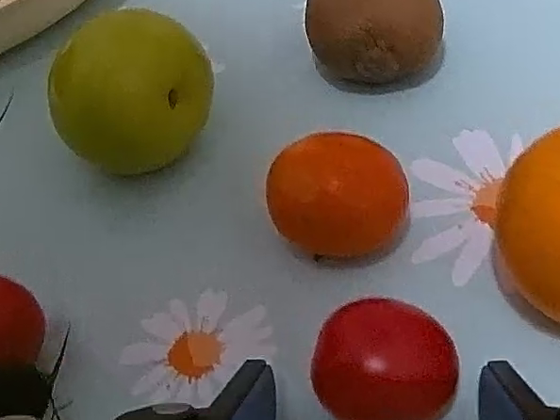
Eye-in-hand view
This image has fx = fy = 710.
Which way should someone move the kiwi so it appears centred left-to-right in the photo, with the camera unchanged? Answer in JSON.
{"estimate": "left"}
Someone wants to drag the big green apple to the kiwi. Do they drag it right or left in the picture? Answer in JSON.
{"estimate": "right"}
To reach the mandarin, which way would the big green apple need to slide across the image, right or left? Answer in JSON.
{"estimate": "right"}
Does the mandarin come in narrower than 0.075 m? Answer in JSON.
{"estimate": true}
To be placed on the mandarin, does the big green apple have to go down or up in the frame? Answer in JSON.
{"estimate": "down"}
